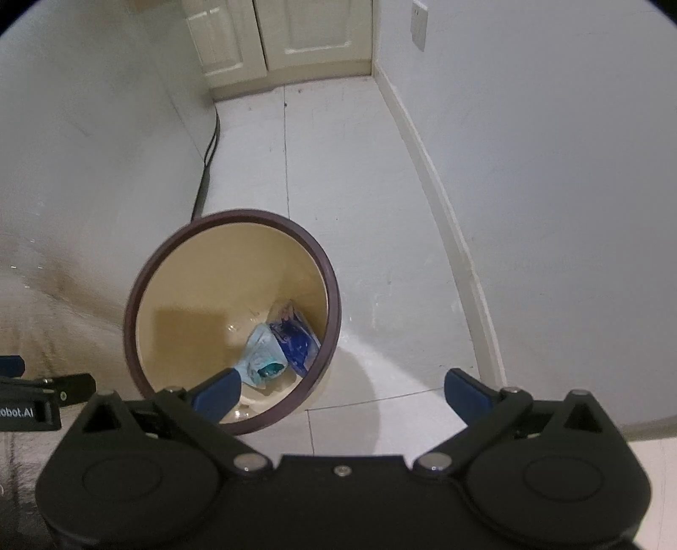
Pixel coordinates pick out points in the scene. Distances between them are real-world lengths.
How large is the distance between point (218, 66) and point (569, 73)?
3.149 ft

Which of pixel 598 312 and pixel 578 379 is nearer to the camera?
pixel 598 312

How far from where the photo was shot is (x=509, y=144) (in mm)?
332

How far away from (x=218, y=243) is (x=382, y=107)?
0.711 m

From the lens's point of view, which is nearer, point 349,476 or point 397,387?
point 349,476

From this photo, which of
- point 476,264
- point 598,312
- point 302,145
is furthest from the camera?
point 302,145

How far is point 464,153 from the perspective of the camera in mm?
465

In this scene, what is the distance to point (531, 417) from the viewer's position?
74 millimetres

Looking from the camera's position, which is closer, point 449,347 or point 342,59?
point 449,347

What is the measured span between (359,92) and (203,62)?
511 millimetres

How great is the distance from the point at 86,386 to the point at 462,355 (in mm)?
584

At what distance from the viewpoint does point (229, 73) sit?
0.770 meters

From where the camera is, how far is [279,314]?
521 mm

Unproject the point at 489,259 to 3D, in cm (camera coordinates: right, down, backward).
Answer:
(22.6, -5.3, -45.7)

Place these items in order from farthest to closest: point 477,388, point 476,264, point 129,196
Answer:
1. point 476,264
2. point 129,196
3. point 477,388

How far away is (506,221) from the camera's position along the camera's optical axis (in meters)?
0.388

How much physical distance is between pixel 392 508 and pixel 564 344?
34.8 centimetres

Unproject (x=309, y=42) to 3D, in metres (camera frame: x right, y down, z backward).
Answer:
(-0.111, -0.776, -0.737)

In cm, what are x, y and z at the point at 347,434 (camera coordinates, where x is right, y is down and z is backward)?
(0.3, 23.3, -48.4)

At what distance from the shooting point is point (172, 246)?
0.328 metres

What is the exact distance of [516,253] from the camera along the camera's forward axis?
376mm

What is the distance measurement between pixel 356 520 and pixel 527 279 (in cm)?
40.0

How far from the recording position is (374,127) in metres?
0.770
